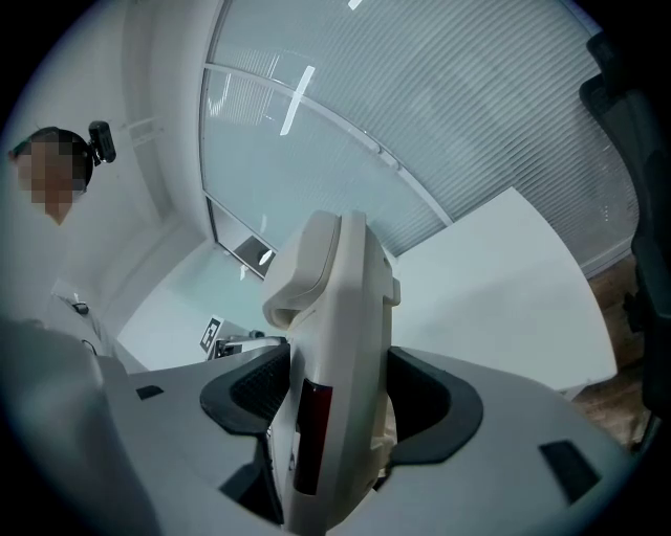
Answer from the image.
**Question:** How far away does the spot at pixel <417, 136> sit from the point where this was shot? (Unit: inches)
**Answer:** 16.7 inches

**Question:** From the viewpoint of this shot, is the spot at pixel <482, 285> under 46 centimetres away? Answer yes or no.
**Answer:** yes

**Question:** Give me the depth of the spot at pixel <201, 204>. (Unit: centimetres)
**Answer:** 133.1 centimetres

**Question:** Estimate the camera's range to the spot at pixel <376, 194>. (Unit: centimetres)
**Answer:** 64.6 centimetres

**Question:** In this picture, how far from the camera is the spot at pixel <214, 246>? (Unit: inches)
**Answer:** 73.7 inches

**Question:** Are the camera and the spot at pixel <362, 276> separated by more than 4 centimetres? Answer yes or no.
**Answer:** yes

